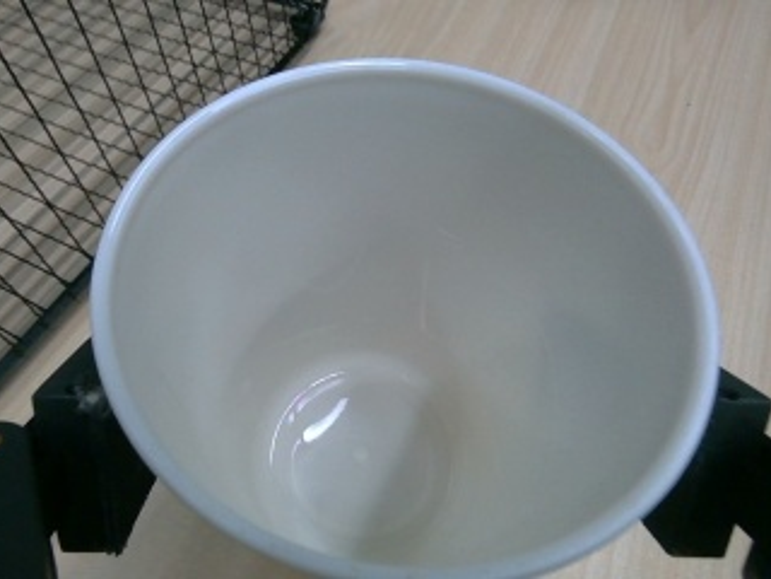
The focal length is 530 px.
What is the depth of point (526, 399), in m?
0.086
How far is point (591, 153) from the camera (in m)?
0.062
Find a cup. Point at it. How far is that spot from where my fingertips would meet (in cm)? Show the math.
Where the fingertips would meet: pixel (367, 324), depth ≈ 11.4 cm
Cup: pixel (403, 314), depth ≈ 11.1 cm
Ahead = object depth - fingertip depth = 11.1 - 11.4 = -0.3 cm
Right of the fingertips ≈ 0.7 cm
Down from the fingertips ≈ -0.2 cm
Total distance = √(ahead² + right² + down²) = √((-0.3)² + 0.7² + (-0.2)²) = 0.8 cm
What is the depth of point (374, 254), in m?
0.095
